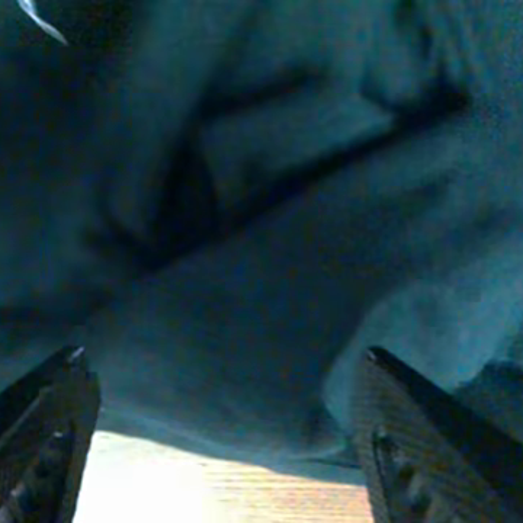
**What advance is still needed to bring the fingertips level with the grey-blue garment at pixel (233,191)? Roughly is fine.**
8 cm.

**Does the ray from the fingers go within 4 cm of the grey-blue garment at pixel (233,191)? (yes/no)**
Yes.

